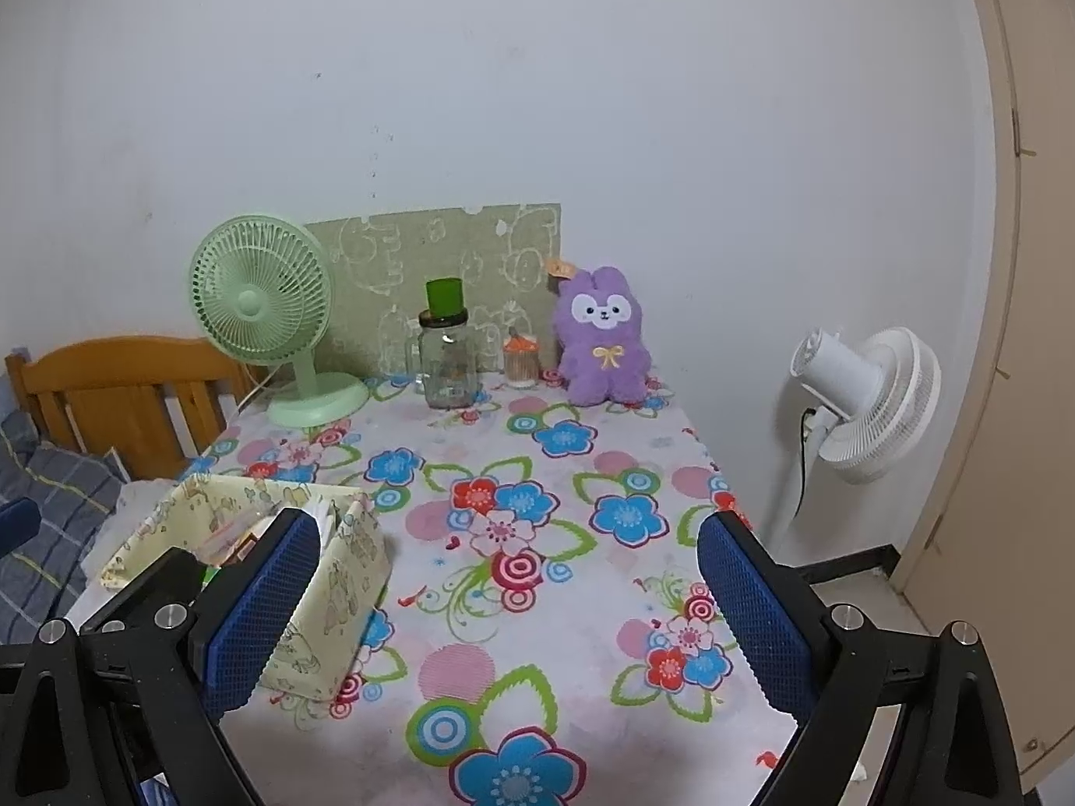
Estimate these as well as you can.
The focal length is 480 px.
how wide the purple plush bunny @ (x=604, y=364) is? Use a full sentence.
Answer: To fit around the purple plush bunny @ (x=604, y=364), the fingers should spread 11.8 cm.
Which one is closer up, the purple plush bunny @ (x=604, y=364) or the green fan @ (x=262, y=287)? Use a full sentence.
Answer: Weighing the purple plush bunny @ (x=604, y=364) against the green fan @ (x=262, y=287) for camera distance, the nearer is the green fan.
